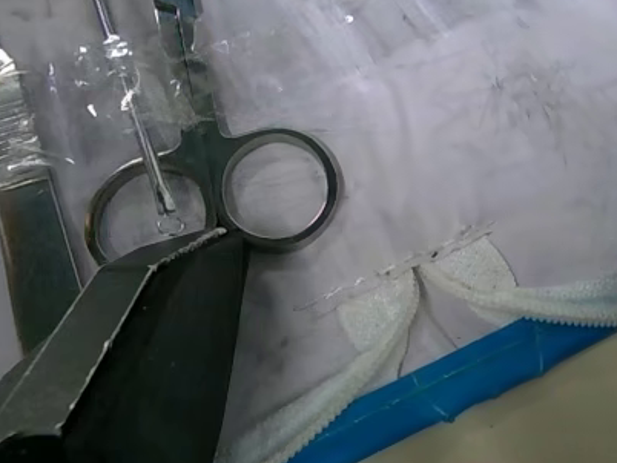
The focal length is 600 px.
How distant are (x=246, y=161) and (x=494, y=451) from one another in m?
0.067

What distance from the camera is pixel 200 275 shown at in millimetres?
87

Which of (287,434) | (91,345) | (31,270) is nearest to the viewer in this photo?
(91,345)

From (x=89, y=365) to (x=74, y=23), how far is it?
0.109m

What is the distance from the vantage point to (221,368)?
9.1 centimetres

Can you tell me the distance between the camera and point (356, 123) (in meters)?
0.118

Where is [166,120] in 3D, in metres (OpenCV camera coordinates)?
(-0.028, -0.022, 0.124)

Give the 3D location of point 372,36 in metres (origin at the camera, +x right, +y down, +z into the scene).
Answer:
(0.014, -0.044, 0.132)

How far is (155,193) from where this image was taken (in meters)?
0.115

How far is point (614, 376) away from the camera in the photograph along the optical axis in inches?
3.51

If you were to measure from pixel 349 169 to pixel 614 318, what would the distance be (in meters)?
0.053

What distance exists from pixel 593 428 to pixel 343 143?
6.6 cm

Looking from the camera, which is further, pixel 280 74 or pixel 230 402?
pixel 280 74

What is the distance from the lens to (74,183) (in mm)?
118

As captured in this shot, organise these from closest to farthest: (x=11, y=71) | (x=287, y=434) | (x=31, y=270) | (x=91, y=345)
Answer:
(x=91, y=345)
(x=287, y=434)
(x=31, y=270)
(x=11, y=71)

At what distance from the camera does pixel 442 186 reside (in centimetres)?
10.8

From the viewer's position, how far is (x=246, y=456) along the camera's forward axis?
0.285 ft

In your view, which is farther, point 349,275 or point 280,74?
point 280,74

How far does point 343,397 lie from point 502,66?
77mm

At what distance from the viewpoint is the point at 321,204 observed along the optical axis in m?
0.109

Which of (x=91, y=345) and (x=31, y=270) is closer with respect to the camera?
(x=91, y=345)

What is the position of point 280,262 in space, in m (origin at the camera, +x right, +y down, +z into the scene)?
(-0.005, 0.005, 0.105)
